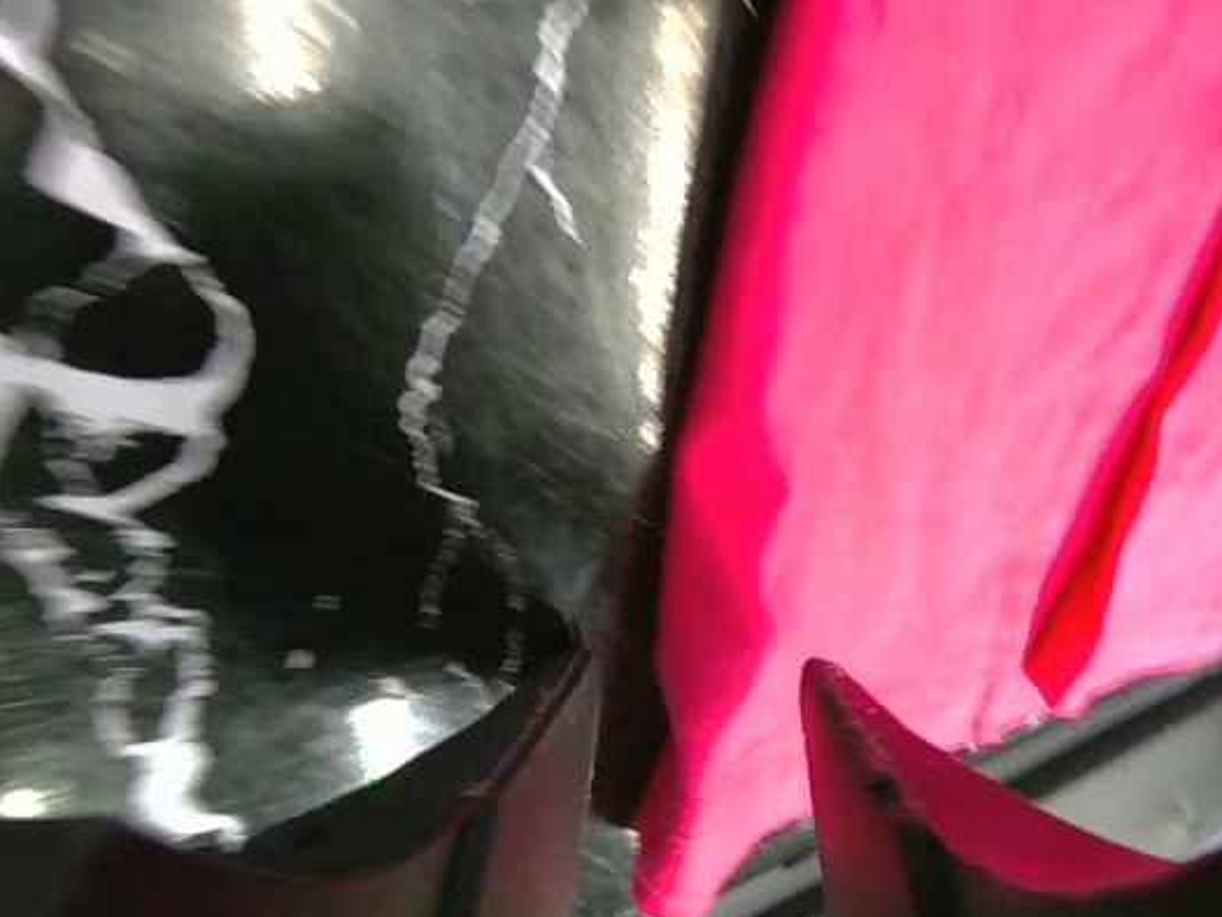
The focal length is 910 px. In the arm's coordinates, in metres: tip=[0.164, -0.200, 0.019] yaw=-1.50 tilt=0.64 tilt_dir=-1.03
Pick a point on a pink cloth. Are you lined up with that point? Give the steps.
Pink cloth: at (1078, 266)
Where the gripper would land if lowered vertically: (690, 677)
Gap right in the picture ≈ 0.086 m
Gap up in the picture ≈ 0.054 m
Picture right, in the arm's axes = (cos(yaw), sin(yaw)) = (cos(-1.50), sin(-1.50)) = (0.071, -0.997)
Picture up, in the arm's axes = (-sin(yaw), cos(yaw)) = (0.997, 0.071)
Move = gap right · picture right + gap up · picture up = 0.086 · (0.071, -0.997) + 0.054 · (0.997, 0.071) = (0.060, -0.082) m
Goal = tip + move = (0.164, -0.200) + (0.060, -0.082) = (0.224, -0.282) m
Distance to move = √(0.060² + (-0.082)²) = 0.102 m
Lined up (within 0.02 m)? 0.102 ≥ 0.02, so no
